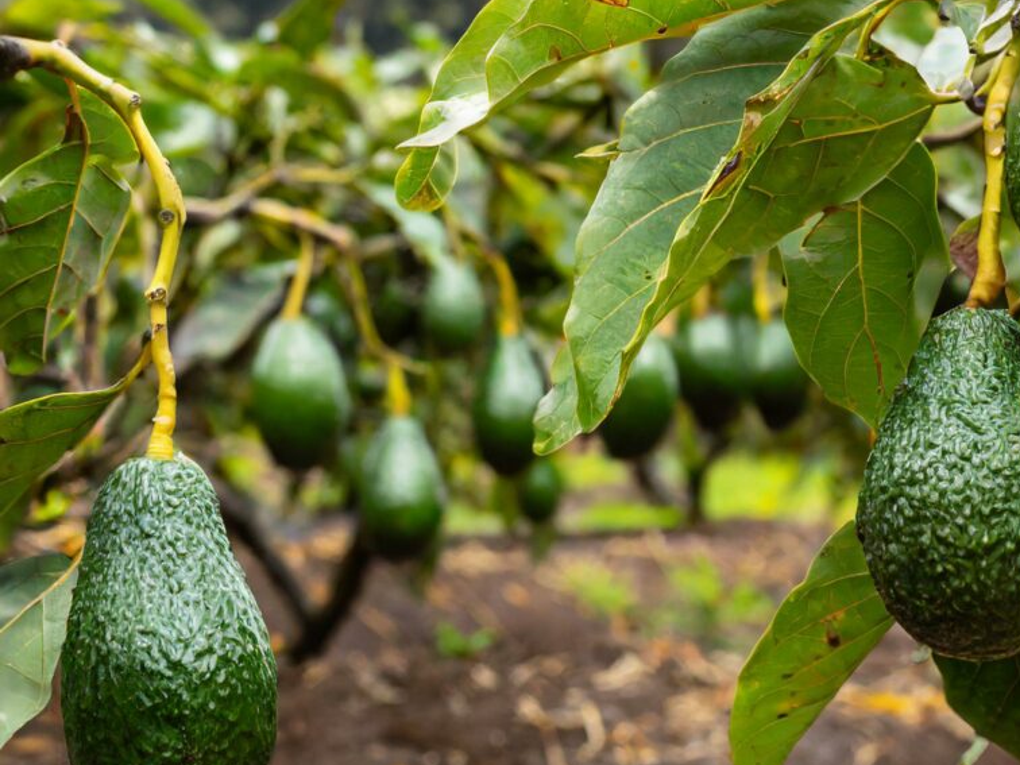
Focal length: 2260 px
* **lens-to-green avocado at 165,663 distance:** 62 cm
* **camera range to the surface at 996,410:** 62 cm
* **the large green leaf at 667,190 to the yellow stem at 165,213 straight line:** 15 cm
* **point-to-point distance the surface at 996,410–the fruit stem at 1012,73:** 10 cm
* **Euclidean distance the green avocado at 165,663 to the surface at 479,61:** 20 cm
